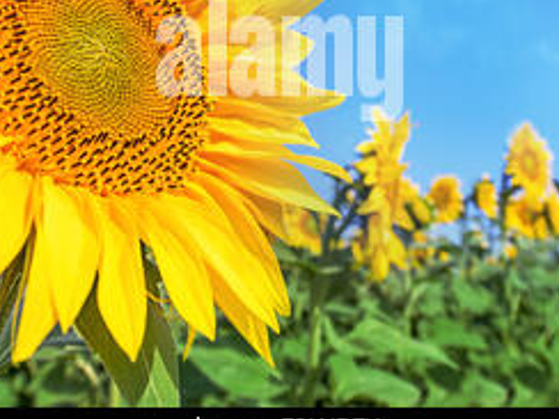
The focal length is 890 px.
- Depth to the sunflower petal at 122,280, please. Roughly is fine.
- 29cm
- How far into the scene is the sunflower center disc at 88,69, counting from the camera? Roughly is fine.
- 33cm
